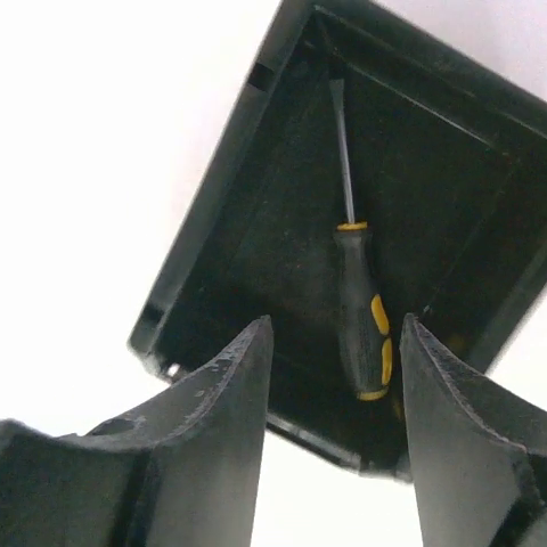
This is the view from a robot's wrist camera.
Q1. am i left of the screwdriver
A1. yes

Q2. How far ahead of your fingertips is the screwdriver, counting only the way the gripper faces? (in mm) Leave out the unit.
A2. 46

